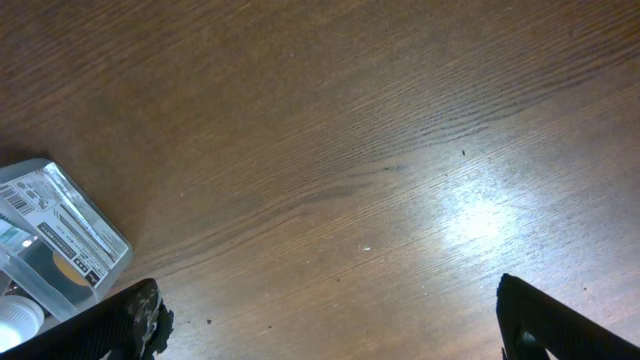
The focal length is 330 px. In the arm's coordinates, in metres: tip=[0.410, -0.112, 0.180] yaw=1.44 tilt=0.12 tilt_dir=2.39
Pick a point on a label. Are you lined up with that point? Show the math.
Label: pixel (85, 240)
Where the gripper would land: (302, 147)
Gap right in the picture ≈ -0.167 m
Gap up in the picture ≈ -0.059 m
Picture right, in the arm's axes = (cos(yaw), sin(yaw)) = (cos(1.44), sin(1.44)) = (0.130, 0.991)
Picture up, in the arm's axes = (-sin(yaw), cos(yaw)) = (-0.991, 0.130)
Move = gap right × picture right + gap up × picture up = -0.167 × (0.130, 0.991) + (-0.059) × (-0.991, 0.130) = (0.037, -0.173) m
Goal = tip + move = (0.410, -0.112) + (0.037, -0.173) = (0.447, -0.285) m
Length of the move = √(0.037² + (-0.173)²) = 0.177 m
Lined up (within 0.02 m)? 0.177 ≥ 0.02, so no
